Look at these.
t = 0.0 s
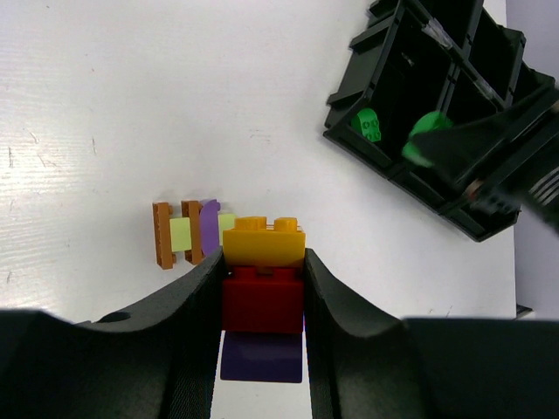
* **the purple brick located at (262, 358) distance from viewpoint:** 12 cm
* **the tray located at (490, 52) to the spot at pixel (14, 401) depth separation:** 51 cm
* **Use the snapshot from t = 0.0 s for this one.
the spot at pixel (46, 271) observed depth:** 30 cm
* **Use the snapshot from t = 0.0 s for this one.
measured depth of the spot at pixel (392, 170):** 46 cm
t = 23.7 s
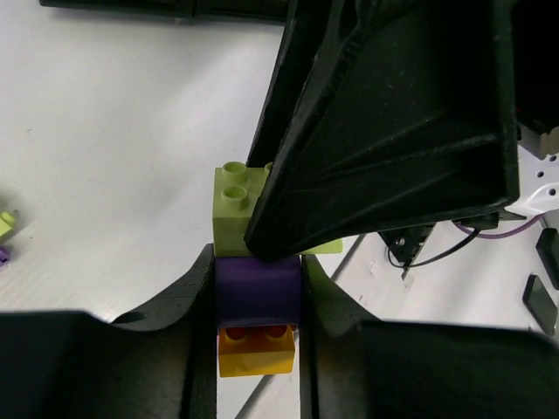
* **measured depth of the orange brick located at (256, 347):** 4 cm
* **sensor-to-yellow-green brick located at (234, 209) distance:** 11 cm
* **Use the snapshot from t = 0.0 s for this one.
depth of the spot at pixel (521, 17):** 65 cm
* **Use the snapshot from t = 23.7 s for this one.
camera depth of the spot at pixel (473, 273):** 63 cm
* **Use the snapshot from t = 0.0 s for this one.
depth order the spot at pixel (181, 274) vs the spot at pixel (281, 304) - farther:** The spot at pixel (181, 274)
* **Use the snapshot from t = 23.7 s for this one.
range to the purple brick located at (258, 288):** 10 cm
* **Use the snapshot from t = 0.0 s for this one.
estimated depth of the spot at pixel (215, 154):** 38 cm
